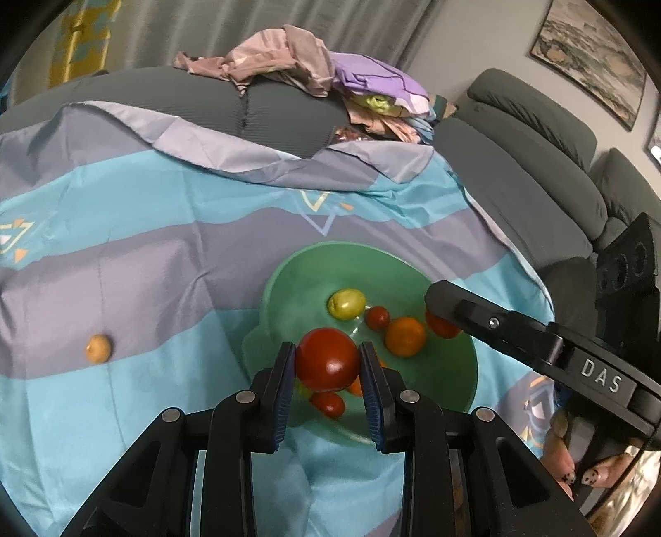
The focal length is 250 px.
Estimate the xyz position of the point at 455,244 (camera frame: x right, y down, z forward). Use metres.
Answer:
(0.303, -0.094, 0.555)

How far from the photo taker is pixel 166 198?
315 mm

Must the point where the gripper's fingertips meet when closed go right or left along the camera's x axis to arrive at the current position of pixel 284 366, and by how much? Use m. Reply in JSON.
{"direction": "left", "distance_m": 0.018}

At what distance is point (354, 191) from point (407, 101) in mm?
300

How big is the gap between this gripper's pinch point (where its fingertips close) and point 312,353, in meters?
0.023

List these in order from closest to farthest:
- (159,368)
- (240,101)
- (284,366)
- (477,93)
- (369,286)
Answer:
(284,366), (159,368), (369,286), (240,101), (477,93)

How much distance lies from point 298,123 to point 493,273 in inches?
22.93

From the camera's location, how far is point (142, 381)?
0.164 metres

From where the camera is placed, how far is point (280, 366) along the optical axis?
0.320 ft

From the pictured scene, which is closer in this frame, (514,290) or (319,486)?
(319,486)

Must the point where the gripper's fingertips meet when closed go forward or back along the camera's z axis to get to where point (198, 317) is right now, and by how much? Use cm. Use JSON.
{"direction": "forward", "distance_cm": 7.1}

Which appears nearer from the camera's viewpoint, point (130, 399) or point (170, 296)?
point (130, 399)

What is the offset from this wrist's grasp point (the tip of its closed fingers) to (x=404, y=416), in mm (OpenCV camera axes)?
(24, 8, -58)

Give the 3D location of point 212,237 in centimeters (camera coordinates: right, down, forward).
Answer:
(-14.2, -5.5, 28.1)

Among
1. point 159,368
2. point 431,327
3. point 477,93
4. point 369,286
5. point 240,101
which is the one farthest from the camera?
point 477,93

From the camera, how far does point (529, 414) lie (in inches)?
11.33

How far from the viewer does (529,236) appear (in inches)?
20.30

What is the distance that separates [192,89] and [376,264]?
50.6cm

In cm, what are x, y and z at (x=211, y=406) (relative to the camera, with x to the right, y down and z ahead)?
(-9.2, 9.6, 16.7)

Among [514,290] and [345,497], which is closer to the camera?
[345,497]

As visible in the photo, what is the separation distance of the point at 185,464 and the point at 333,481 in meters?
0.144

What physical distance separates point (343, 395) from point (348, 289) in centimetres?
11.7

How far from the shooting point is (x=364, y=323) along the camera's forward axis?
0.294 meters

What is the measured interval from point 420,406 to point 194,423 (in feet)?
0.244

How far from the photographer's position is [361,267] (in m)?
0.283

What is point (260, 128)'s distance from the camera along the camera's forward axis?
473 mm

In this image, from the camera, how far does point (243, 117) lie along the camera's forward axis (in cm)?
45.2
